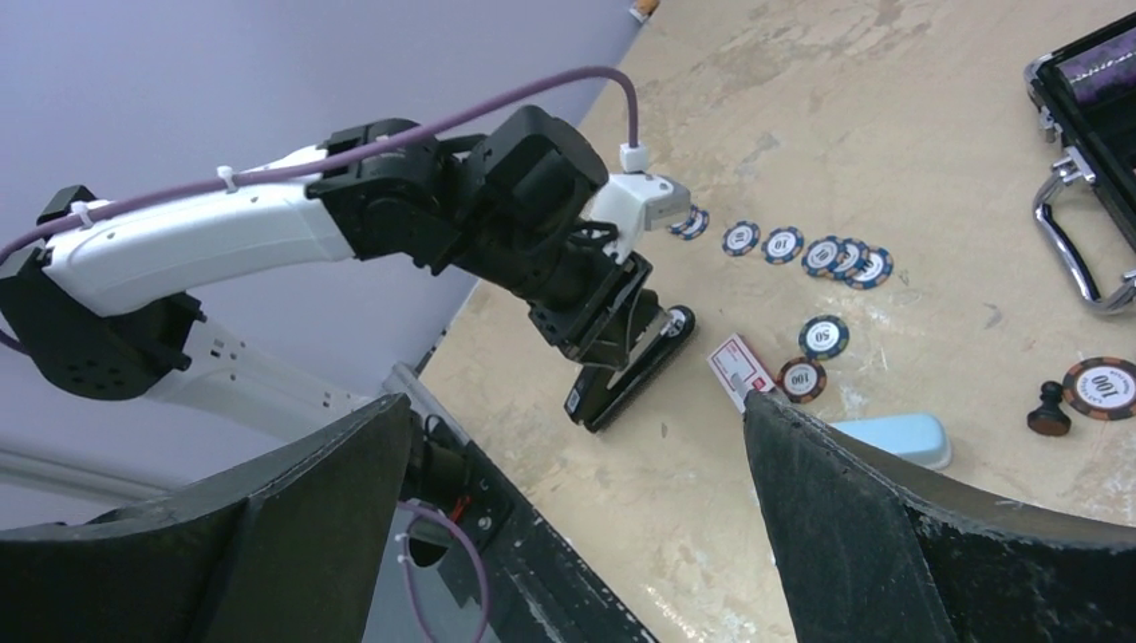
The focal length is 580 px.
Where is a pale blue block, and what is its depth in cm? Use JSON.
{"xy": [908, 436], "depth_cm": 36.7}
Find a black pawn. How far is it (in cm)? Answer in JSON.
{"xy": [1046, 418], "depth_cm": 34.3}
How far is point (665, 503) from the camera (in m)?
0.506
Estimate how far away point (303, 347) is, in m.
0.825
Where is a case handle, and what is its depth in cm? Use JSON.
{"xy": [1071, 168], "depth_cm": 38.2}
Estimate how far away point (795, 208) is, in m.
0.554
